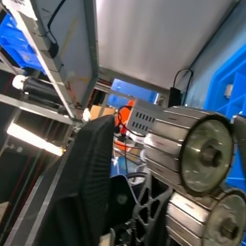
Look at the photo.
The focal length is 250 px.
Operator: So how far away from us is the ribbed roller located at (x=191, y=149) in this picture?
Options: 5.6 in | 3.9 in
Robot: 3.9 in
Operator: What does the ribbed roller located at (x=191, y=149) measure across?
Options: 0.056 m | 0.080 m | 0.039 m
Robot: 0.039 m
